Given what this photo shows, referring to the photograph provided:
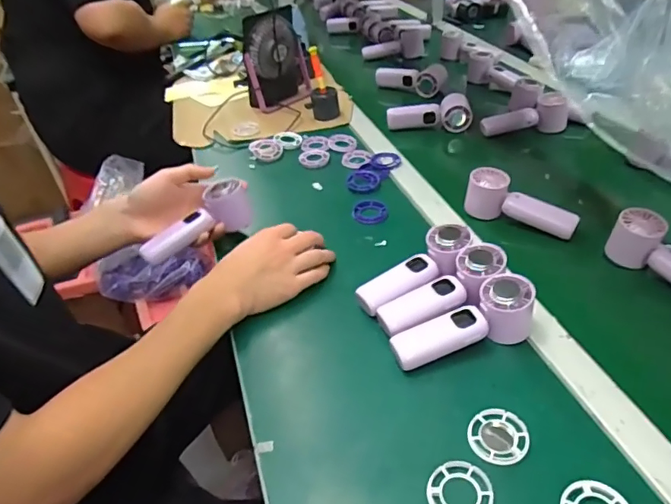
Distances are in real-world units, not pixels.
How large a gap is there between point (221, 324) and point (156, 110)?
127.0 centimetres

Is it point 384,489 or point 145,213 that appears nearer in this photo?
point 384,489

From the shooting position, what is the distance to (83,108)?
59.21 inches

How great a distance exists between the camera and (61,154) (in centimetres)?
163.0

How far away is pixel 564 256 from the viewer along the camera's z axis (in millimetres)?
684

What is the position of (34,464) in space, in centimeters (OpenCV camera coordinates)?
(-22.2, 15.7, 38.1)

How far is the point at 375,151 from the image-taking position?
903 millimetres

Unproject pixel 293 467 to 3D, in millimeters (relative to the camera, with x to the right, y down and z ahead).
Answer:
(-36, 189, 440)

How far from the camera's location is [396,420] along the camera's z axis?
467 millimetres

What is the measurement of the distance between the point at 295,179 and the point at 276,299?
0.314 m

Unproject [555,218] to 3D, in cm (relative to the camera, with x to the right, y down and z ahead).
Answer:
(29.5, -4.5, 66.2)

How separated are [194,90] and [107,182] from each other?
29.4 cm

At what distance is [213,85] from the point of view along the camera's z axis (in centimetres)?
122.4

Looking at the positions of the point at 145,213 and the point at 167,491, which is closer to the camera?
the point at 167,491

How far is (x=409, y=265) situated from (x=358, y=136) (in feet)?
1.433

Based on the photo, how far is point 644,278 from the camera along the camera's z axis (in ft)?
2.009

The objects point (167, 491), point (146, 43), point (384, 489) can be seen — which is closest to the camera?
point (384, 489)

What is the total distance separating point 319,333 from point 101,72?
125.0 cm

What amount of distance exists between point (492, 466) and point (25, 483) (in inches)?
14.34

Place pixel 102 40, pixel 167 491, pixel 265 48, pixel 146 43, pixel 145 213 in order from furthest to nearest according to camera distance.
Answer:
pixel 146 43 > pixel 102 40 > pixel 265 48 > pixel 145 213 > pixel 167 491

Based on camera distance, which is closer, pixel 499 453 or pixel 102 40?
pixel 499 453

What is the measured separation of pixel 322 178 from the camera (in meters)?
0.850

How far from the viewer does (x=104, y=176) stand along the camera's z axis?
111.7 centimetres
